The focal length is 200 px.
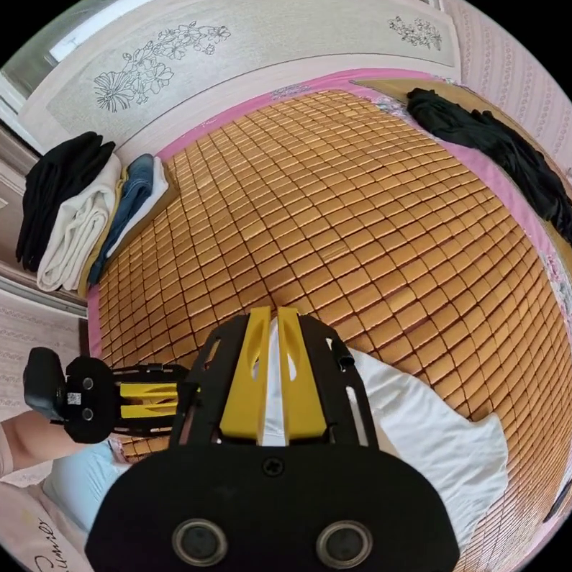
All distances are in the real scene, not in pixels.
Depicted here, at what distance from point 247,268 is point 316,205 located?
143 millimetres

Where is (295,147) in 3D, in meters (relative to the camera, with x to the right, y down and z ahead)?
(0.022, -0.290, 0.370)

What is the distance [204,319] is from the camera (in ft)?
0.878

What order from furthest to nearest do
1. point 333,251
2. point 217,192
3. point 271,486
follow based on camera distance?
point 217,192
point 333,251
point 271,486

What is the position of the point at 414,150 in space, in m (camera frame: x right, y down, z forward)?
(0.255, -0.276, 0.309)

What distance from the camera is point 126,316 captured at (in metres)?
0.309

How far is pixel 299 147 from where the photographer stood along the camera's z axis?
365 millimetres

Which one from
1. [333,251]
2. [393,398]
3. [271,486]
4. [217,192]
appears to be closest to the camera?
[271,486]

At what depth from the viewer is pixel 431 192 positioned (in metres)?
0.269

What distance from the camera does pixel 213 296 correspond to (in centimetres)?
27.8

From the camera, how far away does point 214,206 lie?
350mm

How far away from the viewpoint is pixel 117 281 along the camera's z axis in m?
0.353

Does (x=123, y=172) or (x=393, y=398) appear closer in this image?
(x=393, y=398)

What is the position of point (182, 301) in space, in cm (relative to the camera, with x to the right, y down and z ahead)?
(-16.0, 2.1, 28.6)

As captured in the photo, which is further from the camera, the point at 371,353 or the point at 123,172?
the point at 123,172

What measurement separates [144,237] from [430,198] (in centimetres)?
56.0

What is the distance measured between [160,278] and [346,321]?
31.0 cm

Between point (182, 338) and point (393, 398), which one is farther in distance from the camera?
point (182, 338)

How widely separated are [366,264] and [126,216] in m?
0.464

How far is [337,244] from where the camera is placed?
266mm

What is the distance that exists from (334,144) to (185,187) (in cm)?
33.1

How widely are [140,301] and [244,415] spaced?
0.357 meters

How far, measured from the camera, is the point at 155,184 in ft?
1.145
